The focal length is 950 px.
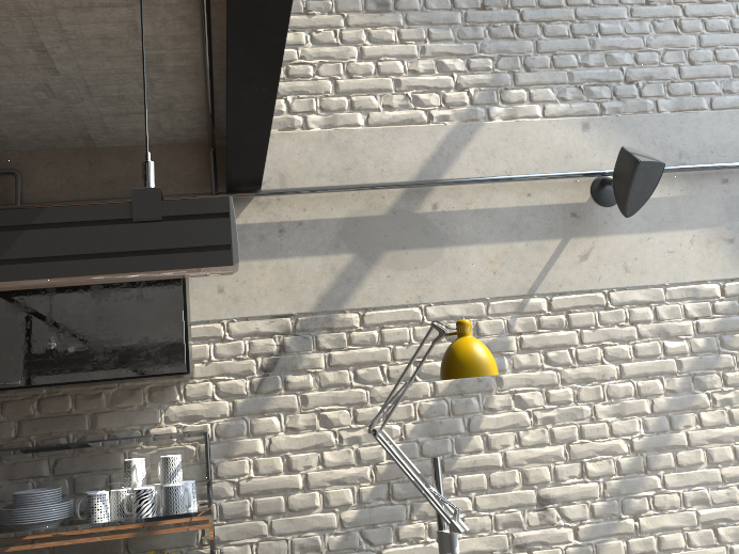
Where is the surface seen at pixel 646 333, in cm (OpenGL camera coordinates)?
(120, -24, -414)

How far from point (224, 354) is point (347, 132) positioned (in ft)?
3.51

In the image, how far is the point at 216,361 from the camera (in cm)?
386

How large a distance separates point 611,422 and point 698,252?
2.82ft

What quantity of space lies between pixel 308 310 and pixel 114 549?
3.79 feet

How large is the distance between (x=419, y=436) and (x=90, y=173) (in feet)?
5.66

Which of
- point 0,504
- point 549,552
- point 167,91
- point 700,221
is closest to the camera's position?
point 167,91

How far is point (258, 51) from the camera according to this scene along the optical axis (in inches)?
92.3

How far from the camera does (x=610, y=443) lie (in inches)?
160

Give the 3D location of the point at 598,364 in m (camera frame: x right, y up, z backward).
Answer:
(0.98, -0.37, -4.10)

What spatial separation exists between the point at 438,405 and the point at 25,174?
6.35ft

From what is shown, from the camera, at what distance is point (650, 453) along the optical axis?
13.4ft

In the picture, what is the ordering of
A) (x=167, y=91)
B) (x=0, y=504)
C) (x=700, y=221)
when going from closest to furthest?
1. (x=167, y=91)
2. (x=0, y=504)
3. (x=700, y=221)

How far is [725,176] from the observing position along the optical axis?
14.1 feet

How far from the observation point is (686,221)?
13.9ft

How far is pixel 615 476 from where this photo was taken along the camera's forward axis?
405 cm

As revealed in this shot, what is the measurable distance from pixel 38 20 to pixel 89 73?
0.45 m

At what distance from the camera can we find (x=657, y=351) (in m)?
4.13

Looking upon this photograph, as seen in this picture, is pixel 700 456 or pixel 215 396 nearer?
pixel 215 396

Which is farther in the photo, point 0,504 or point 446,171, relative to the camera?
point 446,171

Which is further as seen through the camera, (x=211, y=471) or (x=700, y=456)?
(x=700, y=456)

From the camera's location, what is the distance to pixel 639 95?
4297mm

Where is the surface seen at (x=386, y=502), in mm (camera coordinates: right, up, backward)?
(66, -891, -3895)
